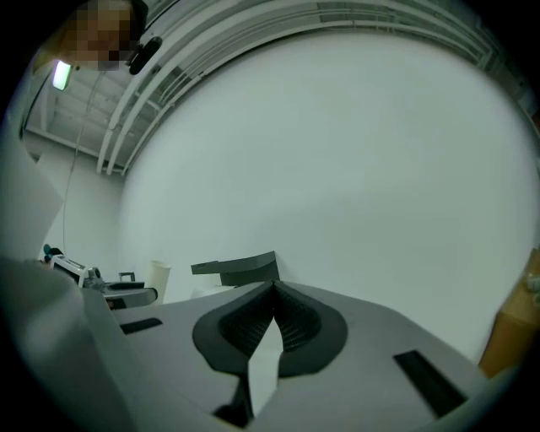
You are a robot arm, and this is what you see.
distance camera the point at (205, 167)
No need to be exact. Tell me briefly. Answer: Around 0.43 metres.
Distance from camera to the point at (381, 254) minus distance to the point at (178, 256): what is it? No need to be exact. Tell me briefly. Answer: Approximately -0.21 metres.
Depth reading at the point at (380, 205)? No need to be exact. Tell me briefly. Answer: Looks like 0.22 metres.
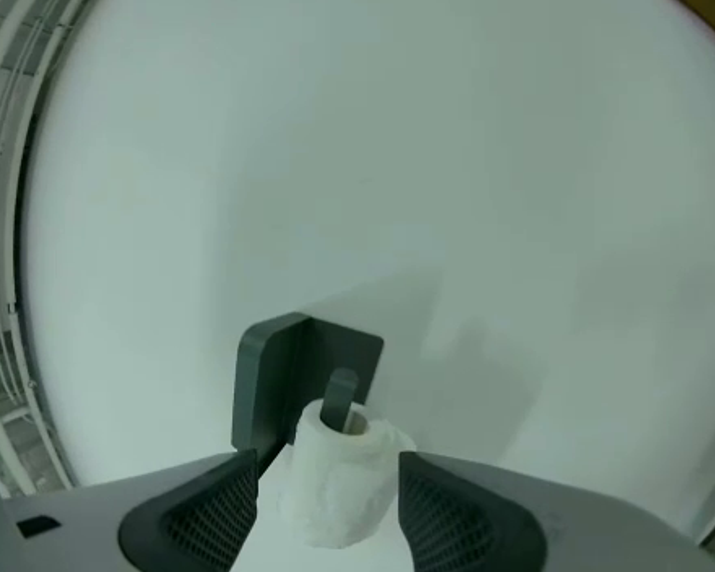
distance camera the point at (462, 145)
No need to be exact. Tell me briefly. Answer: Around 0.23 metres.
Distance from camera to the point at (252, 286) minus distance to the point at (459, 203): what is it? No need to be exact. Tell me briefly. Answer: Approximately 0.04 metres.
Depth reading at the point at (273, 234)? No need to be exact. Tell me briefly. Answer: Looks like 0.26 metres.
